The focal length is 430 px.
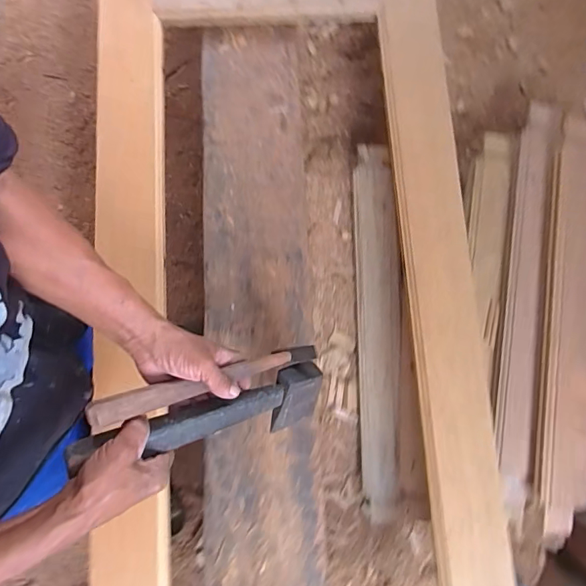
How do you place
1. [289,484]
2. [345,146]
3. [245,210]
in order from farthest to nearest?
[345,146], [245,210], [289,484]

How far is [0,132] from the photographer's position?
32.3cm

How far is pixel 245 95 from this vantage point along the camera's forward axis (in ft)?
2.530

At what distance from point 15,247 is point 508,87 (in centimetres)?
93.3

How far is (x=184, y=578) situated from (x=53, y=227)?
42.31 inches

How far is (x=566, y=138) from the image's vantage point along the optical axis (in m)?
0.769

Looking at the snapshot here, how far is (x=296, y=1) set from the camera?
2.541ft

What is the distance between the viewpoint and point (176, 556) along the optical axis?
114.4 centimetres

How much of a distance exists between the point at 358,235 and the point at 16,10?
1.520m

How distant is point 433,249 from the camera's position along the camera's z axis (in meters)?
0.732

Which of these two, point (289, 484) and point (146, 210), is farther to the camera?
point (146, 210)

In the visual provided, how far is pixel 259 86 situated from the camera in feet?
2.545

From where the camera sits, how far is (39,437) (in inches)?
20.47

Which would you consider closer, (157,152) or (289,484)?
(289,484)

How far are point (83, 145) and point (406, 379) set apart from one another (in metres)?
1.261

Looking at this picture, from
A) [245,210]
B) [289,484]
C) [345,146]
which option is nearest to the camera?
[289,484]

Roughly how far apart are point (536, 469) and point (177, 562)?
91.4 centimetres

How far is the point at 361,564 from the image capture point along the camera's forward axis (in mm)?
862

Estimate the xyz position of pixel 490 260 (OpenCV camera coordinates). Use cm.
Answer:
(38.2, -6.3, 84.2)

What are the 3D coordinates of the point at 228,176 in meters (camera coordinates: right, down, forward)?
(-0.112, -0.201, 0.753)

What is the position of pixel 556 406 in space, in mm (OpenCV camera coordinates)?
(485, 208, 798)

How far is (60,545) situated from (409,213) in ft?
2.153

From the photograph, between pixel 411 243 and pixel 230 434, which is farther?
pixel 411 243
